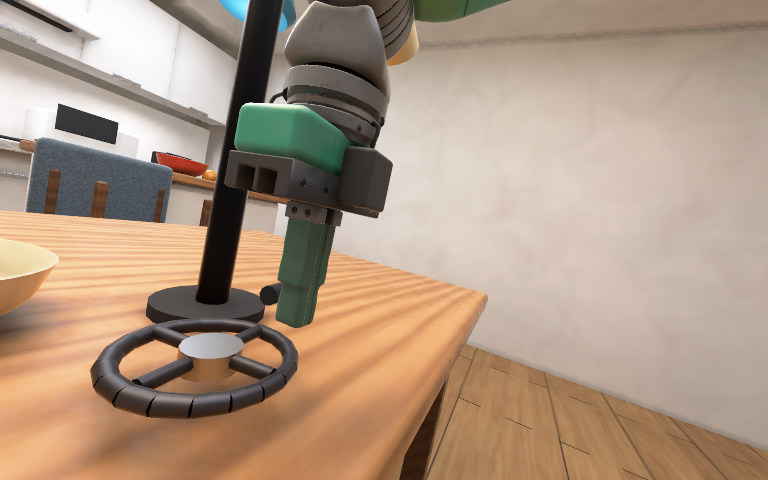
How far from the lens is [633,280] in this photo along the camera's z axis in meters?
2.141

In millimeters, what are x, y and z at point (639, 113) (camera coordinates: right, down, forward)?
(1887, -934, 2161)

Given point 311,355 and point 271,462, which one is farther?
point 311,355

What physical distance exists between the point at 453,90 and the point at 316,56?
2955 millimetres

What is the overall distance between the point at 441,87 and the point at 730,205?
7.542 feet

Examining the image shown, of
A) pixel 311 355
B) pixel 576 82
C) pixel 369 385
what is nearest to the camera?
pixel 369 385

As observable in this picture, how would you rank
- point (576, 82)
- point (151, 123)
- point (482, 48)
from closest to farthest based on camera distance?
1. point (576, 82)
2. point (482, 48)
3. point (151, 123)

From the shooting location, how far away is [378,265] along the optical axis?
1.026 meters

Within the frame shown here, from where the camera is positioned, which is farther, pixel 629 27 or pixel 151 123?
pixel 151 123

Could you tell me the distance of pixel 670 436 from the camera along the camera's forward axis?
1.770 m

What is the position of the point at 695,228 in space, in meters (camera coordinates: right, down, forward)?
(2.143, -0.079, 2.013)

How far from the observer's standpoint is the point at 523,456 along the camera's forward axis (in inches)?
52.10

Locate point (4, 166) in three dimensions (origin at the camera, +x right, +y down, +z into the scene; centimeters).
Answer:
(-273.0, -52.9, 210.5)

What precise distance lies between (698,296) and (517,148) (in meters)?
1.618

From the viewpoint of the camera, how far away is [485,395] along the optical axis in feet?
5.866

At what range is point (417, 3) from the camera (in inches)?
7.95

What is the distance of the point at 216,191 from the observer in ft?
1.097

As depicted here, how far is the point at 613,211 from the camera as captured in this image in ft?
7.233

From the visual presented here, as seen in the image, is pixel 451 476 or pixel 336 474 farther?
pixel 451 476

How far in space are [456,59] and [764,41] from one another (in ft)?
6.635

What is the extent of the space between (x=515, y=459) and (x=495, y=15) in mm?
2936

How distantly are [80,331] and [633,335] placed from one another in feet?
9.409

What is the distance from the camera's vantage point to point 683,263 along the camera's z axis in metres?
2.032
